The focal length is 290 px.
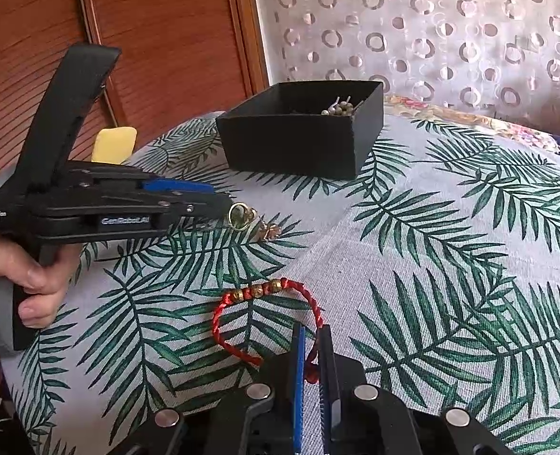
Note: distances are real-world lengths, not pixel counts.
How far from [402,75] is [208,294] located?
2099 mm

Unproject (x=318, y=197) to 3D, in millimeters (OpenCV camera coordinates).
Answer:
(29, -23, 222)

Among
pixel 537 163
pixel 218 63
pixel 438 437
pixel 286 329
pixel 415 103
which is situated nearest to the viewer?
pixel 438 437

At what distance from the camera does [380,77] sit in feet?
5.964

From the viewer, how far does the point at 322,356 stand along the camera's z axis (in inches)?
3.63

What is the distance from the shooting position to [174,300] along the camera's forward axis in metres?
0.170

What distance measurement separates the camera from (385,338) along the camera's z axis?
124 millimetres

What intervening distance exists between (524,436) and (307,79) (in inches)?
94.65

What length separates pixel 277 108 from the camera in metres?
0.331

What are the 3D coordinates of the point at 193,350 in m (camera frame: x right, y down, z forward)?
(-0.047, 0.063, 0.140)

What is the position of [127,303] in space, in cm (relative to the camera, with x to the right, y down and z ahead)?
(-10.6, 4.8, 17.7)

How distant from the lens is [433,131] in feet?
0.958

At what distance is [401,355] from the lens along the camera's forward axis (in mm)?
115

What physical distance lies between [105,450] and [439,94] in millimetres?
2213

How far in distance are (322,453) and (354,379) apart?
4.3 cm

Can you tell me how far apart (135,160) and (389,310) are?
1.340 ft

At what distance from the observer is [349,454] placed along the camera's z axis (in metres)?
0.059

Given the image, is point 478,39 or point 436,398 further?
point 478,39

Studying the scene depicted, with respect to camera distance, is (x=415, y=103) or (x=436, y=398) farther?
(x=415, y=103)

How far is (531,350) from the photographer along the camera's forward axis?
0.094 metres

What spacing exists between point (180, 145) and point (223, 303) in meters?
0.310

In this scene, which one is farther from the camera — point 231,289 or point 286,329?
point 231,289

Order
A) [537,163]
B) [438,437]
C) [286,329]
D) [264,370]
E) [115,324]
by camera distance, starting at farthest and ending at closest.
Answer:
[537,163] > [115,324] > [286,329] > [264,370] > [438,437]
